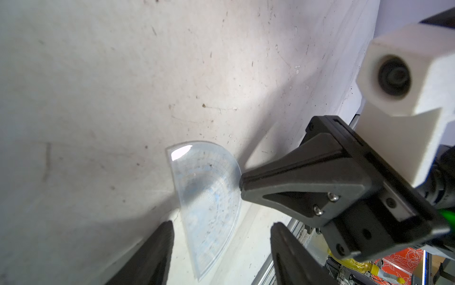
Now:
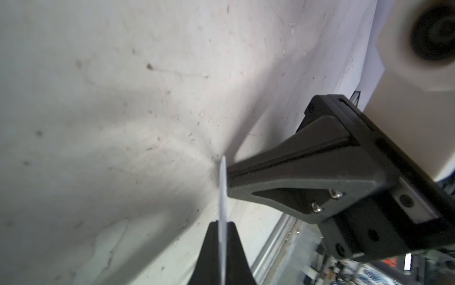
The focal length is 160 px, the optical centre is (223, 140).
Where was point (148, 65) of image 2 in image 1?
[203, 104]
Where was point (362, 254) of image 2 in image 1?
[359, 252]
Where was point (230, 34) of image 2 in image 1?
[253, 80]
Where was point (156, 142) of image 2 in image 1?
[202, 155]
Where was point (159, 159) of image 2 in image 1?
[201, 167]
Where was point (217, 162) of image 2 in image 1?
[238, 172]
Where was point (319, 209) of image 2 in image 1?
[320, 212]
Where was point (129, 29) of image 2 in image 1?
[196, 84]
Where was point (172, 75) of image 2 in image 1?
[215, 109]
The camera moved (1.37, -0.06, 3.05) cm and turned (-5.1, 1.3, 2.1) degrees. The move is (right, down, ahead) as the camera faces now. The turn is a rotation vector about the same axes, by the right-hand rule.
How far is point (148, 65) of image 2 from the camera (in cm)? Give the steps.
Same point in image 1: (203, 104)
Lens distortion: small
With the camera's turn undone = (203, 104) rotated by (5.1, -1.3, -2.1) degrees = (197, 89)
Disparity in x = 197 − 148 = 49 px
Pixels from centre = 197 − 223 = -26 px
Depth = (focal length × move right − pixels from centre × move ahead) ÷ disparity = (160 × 1.37 − (-26) × 3.05) ÷ 49 = (219.2 − (-79.3)) ÷ 49 = 298.5 ÷ 49 = 6.1 cm
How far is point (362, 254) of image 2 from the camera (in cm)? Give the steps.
Same point in image 1: (359, 252)
Lens distortion: small, but non-square pixels can throw off triangulation
Depth by eye ≈ 10.2 cm
